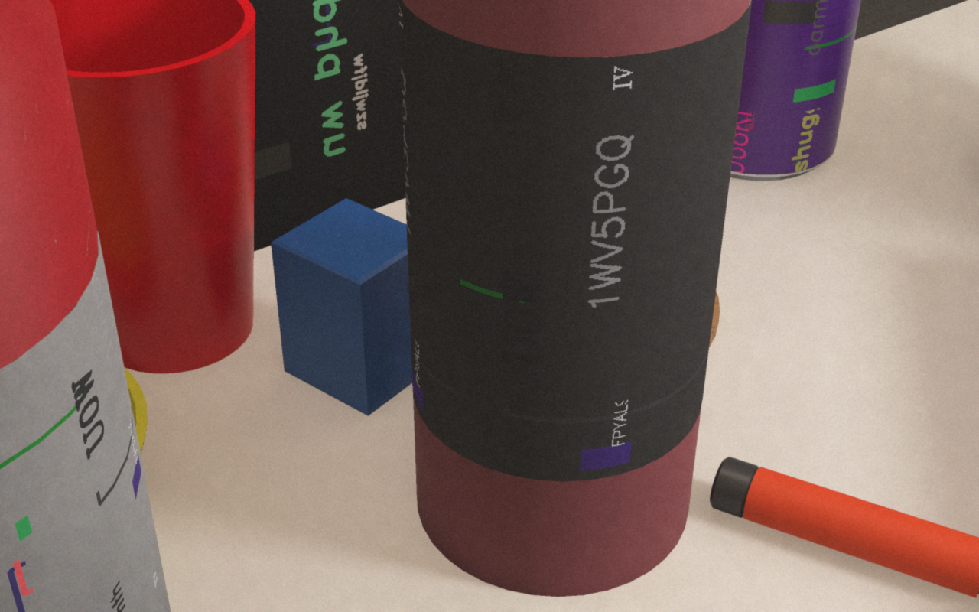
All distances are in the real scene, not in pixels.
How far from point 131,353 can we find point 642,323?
0.612 feet

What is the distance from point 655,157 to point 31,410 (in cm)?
14.0

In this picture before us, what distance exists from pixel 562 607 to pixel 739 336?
0.133 metres

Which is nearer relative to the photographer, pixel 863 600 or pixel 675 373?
pixel 675 373

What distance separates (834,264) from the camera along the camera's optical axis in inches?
18.64

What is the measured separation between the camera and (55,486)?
19.4 cm

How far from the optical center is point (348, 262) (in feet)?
1.255

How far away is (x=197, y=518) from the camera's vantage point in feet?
1.207

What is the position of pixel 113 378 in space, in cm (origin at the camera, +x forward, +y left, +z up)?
(20.7, 5.8, -1.1)

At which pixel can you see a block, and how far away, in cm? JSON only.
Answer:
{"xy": [346, 304], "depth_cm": 38.4}

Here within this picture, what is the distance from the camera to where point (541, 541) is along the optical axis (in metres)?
0.334

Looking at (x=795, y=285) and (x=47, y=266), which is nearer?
(x=47, y=266)

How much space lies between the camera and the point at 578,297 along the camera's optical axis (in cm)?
29.1

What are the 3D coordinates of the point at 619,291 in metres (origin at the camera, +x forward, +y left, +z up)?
(0.292, -0.028, 0.003)

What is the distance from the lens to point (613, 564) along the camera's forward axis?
342mm

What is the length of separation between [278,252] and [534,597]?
0.126 m

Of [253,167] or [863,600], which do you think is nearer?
[863,600]

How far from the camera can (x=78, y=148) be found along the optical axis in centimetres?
19.2
